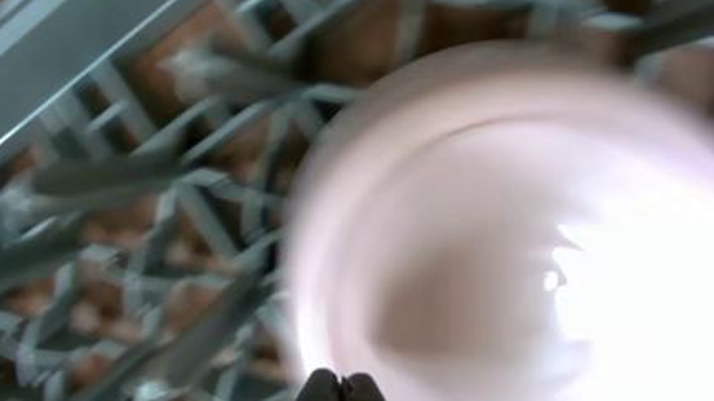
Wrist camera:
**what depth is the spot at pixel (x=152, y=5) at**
Approximately 177 mm.

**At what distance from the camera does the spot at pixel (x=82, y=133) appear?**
Approximately 195 mm.

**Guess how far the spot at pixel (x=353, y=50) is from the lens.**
Approximately 183 mm.

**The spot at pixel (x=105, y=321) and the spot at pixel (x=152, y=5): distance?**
Approximately 122 mm.

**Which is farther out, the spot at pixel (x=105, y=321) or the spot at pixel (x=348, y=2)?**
The spot at pixel (x=105, y=321).

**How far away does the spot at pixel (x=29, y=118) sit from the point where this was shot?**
Approximately 194 mm.

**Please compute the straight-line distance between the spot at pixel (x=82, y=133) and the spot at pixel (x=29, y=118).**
Approximately 20 mm.

